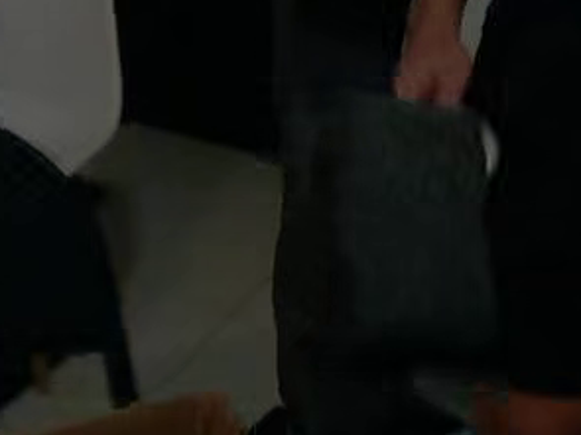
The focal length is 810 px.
In this photo, does the strip at <385, 237> lie less than 0.04 m from the point the shot was taken from? Return a boolean. -> False
Tell me how far into the scene the surface at <355, 174> sits, measured from the camera. Tell me briefly. -> 0.09 m.
Can you measure the surface at <381, 87> to the strip at <385, 237>? Answer in a sentence. -> My estimate is 0.04 m.
I want to know how far the surface at <457, 231> is from the camera. Tell me briefly. -> Looks like 0.09 m.
